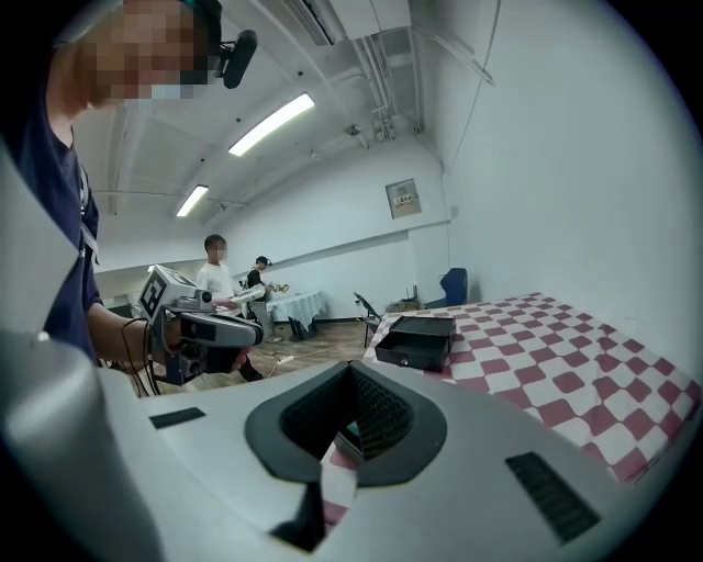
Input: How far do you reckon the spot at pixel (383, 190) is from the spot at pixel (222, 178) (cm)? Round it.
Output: It's about 297 cm.
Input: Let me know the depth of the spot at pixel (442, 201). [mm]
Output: 2166 mm or so.
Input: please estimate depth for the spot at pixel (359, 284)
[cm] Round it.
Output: 292 cm from the camera.
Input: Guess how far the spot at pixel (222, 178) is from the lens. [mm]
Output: Estimated at 2353 mm.
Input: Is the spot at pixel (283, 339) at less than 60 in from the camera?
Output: no
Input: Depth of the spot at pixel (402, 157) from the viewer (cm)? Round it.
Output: That's 222 cm.
